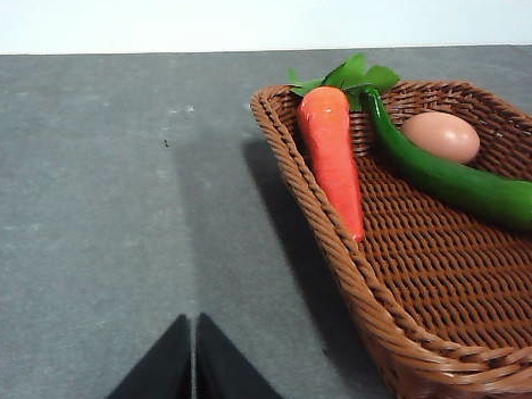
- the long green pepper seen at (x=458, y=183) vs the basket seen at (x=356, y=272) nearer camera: basket
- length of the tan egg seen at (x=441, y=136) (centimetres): 5.6
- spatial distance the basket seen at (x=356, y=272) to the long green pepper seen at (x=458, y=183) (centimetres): 17.1
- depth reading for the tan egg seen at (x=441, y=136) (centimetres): 39.1
